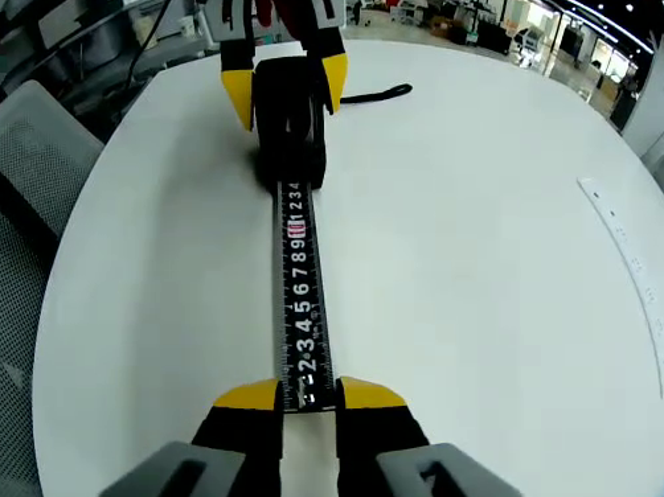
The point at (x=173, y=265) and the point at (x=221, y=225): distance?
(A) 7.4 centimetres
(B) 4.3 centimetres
(B) 4.3 centimetres
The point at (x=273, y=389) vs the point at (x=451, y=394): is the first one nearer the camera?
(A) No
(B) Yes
(B) Yes
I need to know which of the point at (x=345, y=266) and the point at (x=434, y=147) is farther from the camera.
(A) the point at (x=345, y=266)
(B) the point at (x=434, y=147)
(B) the point at (x=434, y=147)
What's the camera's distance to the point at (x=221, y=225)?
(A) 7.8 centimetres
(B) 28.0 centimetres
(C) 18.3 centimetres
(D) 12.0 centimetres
(C) 18.3 centimetres
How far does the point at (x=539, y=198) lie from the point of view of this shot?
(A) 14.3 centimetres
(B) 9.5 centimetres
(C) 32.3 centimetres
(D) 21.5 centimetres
(D) 21.5 centimetres
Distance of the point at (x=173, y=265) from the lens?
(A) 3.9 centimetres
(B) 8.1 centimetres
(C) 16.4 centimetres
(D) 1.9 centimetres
(C) 16.4 centimetres
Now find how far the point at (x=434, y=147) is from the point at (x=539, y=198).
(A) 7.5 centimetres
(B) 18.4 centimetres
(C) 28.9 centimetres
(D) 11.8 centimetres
(D) 11.8 centimetres
